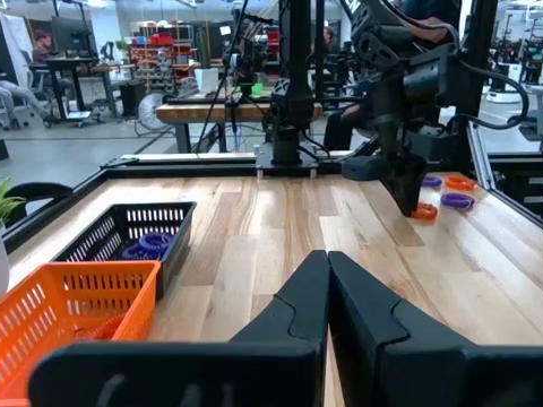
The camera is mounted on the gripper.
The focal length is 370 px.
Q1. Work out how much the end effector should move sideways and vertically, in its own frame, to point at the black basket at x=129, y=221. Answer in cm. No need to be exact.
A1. 24 cm to the left, 13 cm down

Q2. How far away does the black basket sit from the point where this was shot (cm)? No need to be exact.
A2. about 49 cm

